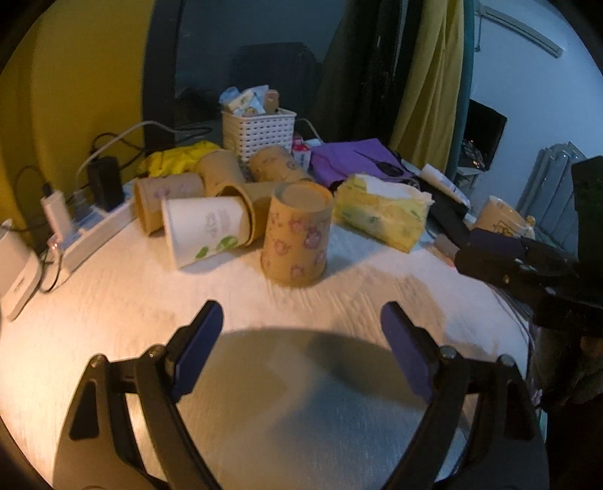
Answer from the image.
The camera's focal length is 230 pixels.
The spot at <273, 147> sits 319 mm from the camera.
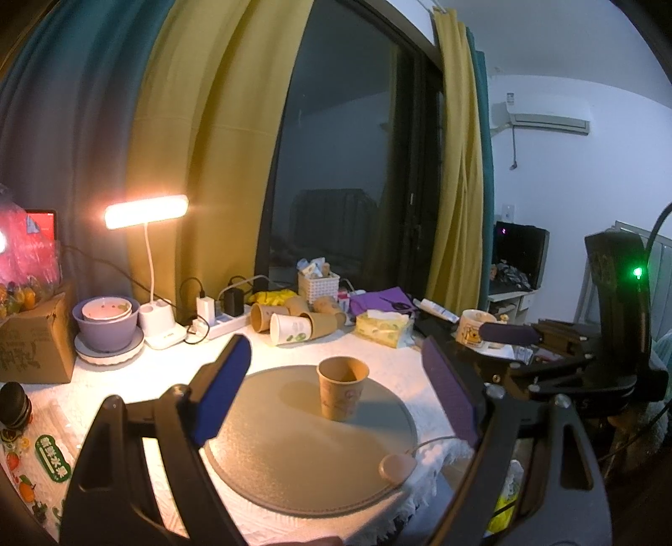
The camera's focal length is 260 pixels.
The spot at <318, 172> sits 878 mm from the camera.
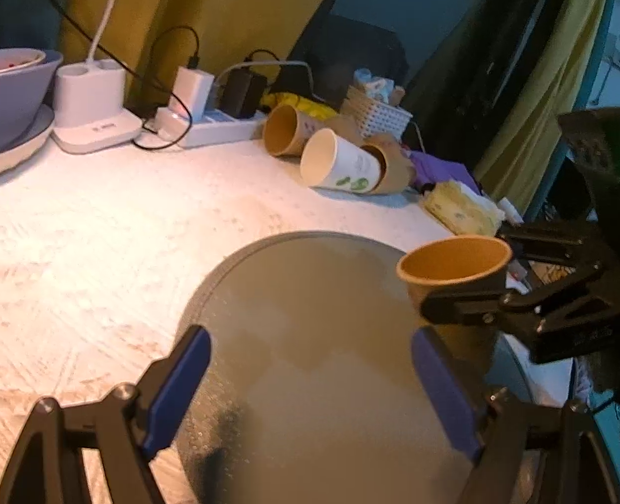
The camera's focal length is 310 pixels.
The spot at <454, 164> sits 646 mm from the camera.
